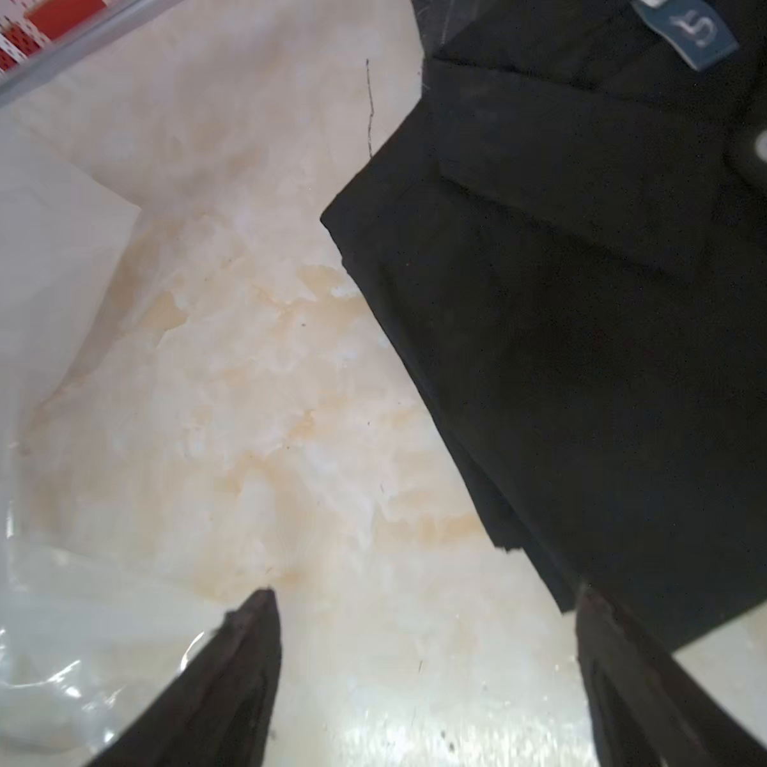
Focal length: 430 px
From the fingertips, how far forward (along the gripper axis) is the black shirt at [693, 280]? Answer: 87 mm
For alignment with the black shirt at [693, 280], would you move the gripper left or right? Answer: right
In the gripper frame, how far must I translate up or down so I'm aligned with the black shirt at [693, 280]? Answer: up: 49 mm
